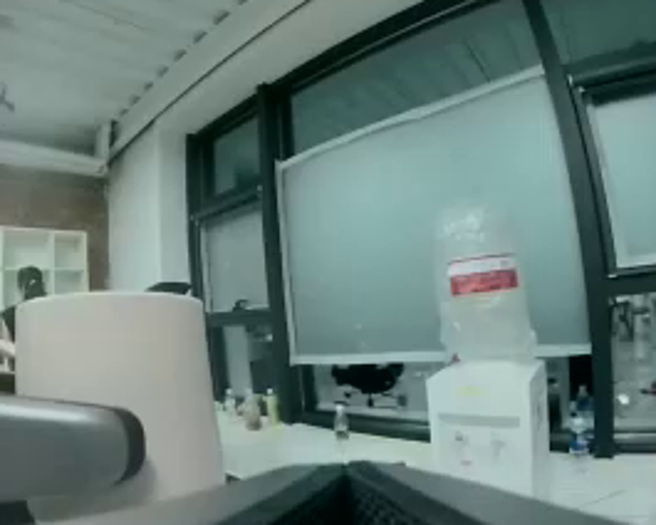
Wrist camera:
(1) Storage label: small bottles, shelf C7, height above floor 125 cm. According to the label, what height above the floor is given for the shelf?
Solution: The label gives a height of 125 cm above the floor.
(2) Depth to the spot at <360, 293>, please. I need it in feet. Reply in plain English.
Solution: Its depth is about 6.3 ft.
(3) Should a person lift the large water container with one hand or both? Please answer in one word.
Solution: Both
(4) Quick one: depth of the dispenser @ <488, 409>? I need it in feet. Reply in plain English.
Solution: Estimated at 2.9 ft.
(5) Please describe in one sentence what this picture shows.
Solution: The picture shows an indoor room with dark-framed windows covered by pale blinds, a white water dispenser and several small bottles on a light surface, and a large pale cylindrical object in the foreground.
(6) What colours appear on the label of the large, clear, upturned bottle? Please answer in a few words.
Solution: Red and white
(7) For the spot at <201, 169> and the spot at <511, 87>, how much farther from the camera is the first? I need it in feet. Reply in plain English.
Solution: The spot at <201, 169> sits 4.7 ft further back.
